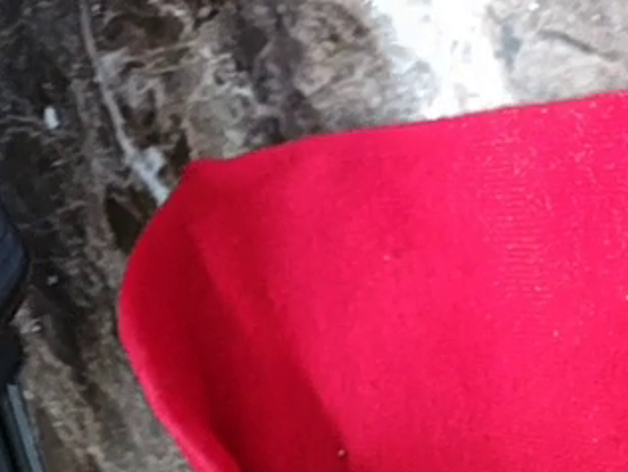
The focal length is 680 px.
Prompt: Quick one: depth of point (613, 248), in mm?
Response: I'd say 70 millimetres.

Prompt: is point (549, 195) nearer to camera compared to point (244, 106)
Yes or no?
Response: yes

Prompt: Does the camera see point (74, 290) at a greater distance than point (432, 403)? Yes or no?
Response: yes

Prompt: At what distance from the camera does point (218, 336) appear, in mm?
Response: Point (218, 336) sits about 91 millimetres away.

Prompt: Let me know whether point (325, 50) is farther from the camera than 200 millimetres. Yes or no?
Response: no

